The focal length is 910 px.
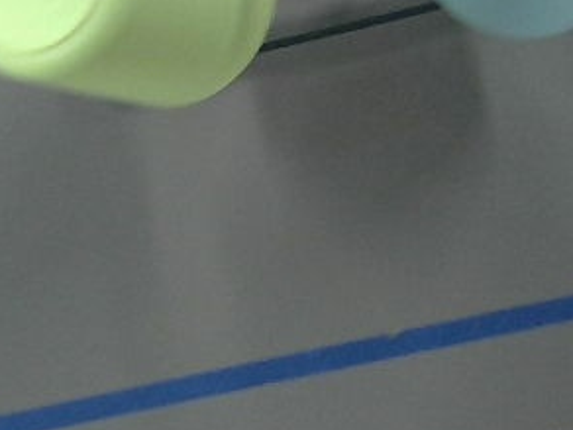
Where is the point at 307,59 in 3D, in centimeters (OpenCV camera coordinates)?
(0.9, -6.5, 37.9)

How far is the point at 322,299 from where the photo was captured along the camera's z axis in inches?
15.01

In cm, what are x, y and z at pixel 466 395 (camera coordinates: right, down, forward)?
(7.3, 7.3, 38.1)

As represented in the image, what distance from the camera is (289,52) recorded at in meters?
0.38

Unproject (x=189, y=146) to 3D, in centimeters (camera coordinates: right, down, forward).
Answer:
(-4.1, -2.9, 38.1)

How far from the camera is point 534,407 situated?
1.250ft

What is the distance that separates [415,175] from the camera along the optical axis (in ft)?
1.25

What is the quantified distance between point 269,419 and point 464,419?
0.08m

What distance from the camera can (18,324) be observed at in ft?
1.26

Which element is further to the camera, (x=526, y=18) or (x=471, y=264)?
(x=471, y=264)

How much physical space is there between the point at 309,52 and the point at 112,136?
9.0cm

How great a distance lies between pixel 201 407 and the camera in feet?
1.26

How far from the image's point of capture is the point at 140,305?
1.255 feet

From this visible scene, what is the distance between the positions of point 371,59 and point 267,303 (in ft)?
0.36

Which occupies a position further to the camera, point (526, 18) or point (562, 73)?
point (562, 73)

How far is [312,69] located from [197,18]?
137 millimetres

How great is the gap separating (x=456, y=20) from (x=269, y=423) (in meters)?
0.18

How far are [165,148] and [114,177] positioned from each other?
0.03 meters

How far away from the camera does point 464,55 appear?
378 millimetres

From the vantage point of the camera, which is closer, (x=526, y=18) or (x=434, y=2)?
(x=526, y=18)

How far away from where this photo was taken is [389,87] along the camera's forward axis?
0.38m
